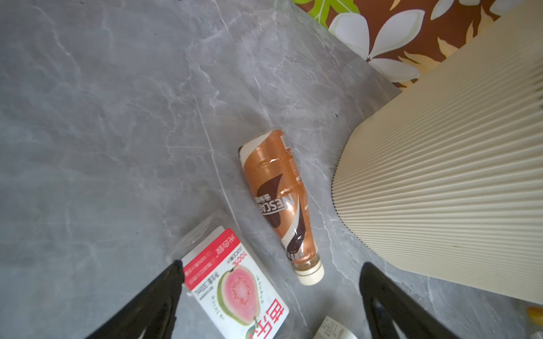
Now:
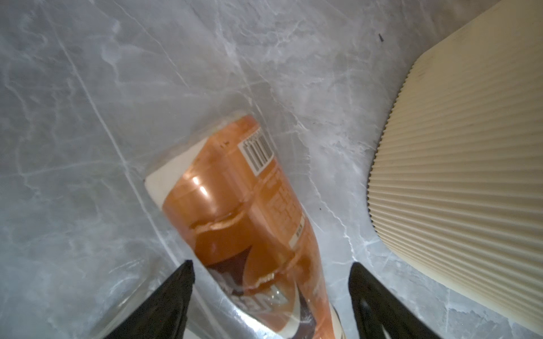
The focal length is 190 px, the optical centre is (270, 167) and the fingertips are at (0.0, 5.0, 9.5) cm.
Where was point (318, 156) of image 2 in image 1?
[305, 165]
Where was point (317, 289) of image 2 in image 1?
[306, 209]
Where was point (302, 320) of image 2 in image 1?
[300, 220]
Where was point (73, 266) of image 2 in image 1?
[180, 195]
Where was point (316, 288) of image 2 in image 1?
[306, 207]
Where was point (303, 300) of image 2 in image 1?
[301, 208]
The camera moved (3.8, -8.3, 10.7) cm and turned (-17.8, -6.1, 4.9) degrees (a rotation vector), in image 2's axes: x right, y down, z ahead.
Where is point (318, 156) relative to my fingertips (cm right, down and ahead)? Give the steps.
Match in image 1: (305, 165)
Lens distortion: small
Without the rotation = (305, 165) rotated by (17.8, 6.1, -4.9) degrees = (326, 99)
Shift in y = 99 - 156 = -57 px
Pixels from centre = 99 - 167 = -68 px
Depth = (focal length * move down - pixels from centre * move ahead) / shift = (190 * (-8.3) - (-68) * 10.7) / (-57) = (-1577 - (-727.6)) / (-57) = -849.4 / (-57) = 14.9 cm
Right of the camera = (x - centre x) * depth / focal length = (318 - 270) * 14.9 / 190 = 3.8 cm
Down from the camera = (y - centre y) * depth / focal length = (156 - 167) * 14.9 / 190 = -0.9 cm
From the fingertips = (right, down, depth) - fingertips = (3.8, -0.9, 14.9) - (0.0, 5.0, 9.5) = (3.8, -5.9, 5.4) cm
Between the fingers? no
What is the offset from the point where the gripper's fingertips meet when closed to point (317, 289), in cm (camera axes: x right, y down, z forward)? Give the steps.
Match in image 1: (306, 209)
Lens distortion: small
Without the rotation = (306, 209) rotated by (17.8, 6.1, -4.9) degrees = (328, 145)
Shift in y = 145 - 289 = -144 px
Pixels from centre = 145 - 167 = -22 px
Depth = (focal length * move down - pixels from centre * move ahead) / shift = (190 * (-8.3) - (-22) * 10.7) / (-144) = (-1577 - (-235.4)) / (-144) = -1341.6 / (-144) = 9.3 cm
Right of the camera ≈ 2.3 cm
Down from the camera ≈ 5.6 cm
From the fingertips = (right, down, depth) - fingertips = (2.3, 5.6, 9.3) - (0.0, 5.0, 9.5) = (2.3, 0.6, -0.2) cm
Between the fingers? maybe
